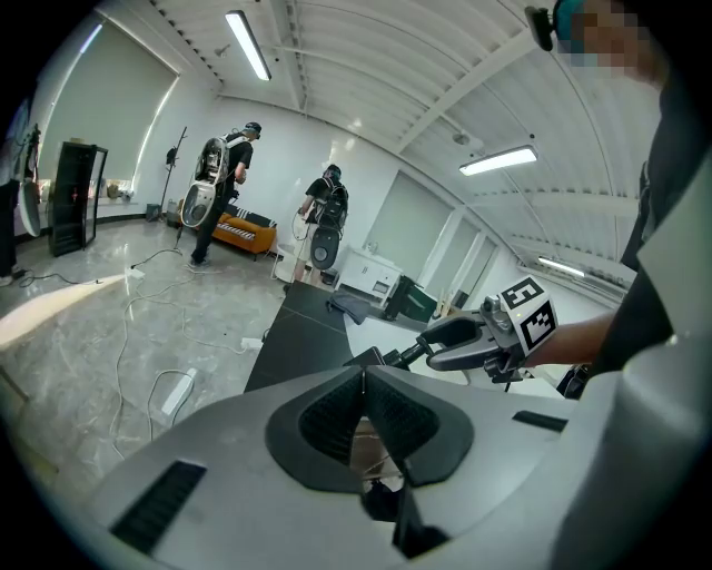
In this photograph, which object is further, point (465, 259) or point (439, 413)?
point (465, 259)

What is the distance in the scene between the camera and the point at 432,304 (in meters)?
3.16

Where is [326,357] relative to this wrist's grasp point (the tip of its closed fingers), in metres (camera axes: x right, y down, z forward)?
(-0.072, 0.095, 0.211)

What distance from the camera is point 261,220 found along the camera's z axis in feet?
8.91

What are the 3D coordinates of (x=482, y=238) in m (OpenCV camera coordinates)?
(3.054, -1.125, 3.513)

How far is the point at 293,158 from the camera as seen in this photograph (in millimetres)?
2494

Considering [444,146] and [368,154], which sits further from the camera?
[368,154]

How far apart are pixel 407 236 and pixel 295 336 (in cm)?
341.2

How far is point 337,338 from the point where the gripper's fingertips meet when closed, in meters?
0.30

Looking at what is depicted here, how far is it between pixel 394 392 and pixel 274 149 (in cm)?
371.8

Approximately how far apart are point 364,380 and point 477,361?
20.0 cm

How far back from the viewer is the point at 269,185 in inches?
101.87

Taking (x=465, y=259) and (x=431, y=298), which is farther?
(x=465, y=259)

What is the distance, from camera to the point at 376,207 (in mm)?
3033

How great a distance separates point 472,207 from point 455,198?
1.406 ft

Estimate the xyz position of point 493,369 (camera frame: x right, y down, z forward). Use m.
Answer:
(0.208, 0.130, 0.200)

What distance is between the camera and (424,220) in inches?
129.68

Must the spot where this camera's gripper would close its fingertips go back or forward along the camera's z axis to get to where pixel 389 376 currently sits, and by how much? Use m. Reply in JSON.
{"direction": "back", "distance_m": 0.019}

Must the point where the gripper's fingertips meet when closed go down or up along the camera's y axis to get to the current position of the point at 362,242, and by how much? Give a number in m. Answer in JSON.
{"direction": "up", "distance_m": 0.877}

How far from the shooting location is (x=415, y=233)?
10.988ft

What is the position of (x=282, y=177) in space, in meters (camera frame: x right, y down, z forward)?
(-1.368, -1.930, 2.581)

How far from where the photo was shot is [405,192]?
304.2 centimetres

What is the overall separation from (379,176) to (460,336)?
336.1cm

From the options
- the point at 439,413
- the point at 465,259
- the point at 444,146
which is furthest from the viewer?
the point at 465,259

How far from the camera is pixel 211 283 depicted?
56.79 inches

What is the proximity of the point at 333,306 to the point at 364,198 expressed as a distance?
2.94 metres

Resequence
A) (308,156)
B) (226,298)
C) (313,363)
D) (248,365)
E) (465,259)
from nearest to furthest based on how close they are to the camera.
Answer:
(313,363) → (248,365) → (226,298) → (308,156) → (465,259)
